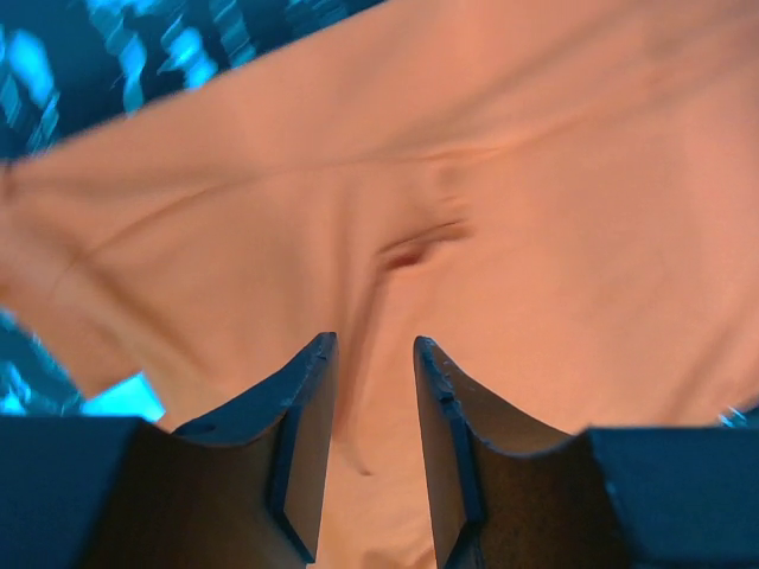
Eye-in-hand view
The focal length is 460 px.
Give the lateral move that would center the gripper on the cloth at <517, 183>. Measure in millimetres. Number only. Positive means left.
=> -80
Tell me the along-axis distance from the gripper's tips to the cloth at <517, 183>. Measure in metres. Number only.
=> 0.138
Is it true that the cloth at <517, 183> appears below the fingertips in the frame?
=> no
